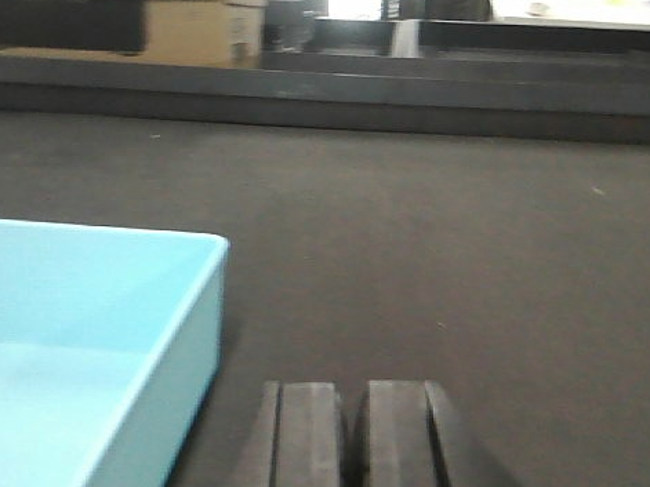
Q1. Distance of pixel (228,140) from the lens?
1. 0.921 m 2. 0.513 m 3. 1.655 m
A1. 1

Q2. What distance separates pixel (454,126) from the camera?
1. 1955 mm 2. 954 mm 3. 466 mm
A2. 2

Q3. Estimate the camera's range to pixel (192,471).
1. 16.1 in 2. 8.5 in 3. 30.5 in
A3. 1

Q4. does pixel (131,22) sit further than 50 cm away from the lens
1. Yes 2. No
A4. 1

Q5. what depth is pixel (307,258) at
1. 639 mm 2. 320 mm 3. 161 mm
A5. 1

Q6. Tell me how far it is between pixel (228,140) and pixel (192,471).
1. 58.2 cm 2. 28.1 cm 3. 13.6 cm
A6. 1

